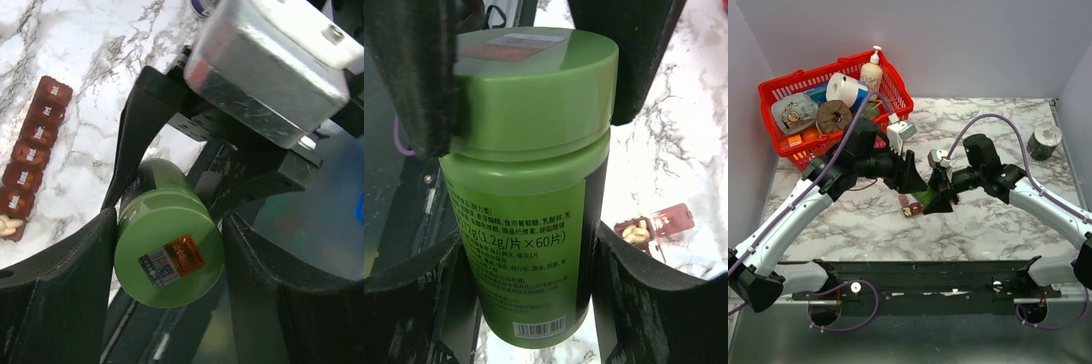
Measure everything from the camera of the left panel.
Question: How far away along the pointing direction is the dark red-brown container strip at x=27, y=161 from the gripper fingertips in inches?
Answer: ~6.4 inches.

